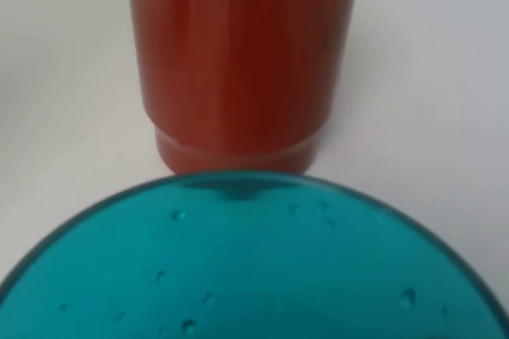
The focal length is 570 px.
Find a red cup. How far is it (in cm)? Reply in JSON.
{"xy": [239, 73], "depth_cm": 18.2}
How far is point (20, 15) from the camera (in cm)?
32.3
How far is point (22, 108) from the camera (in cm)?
26.3
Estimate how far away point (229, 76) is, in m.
0.18
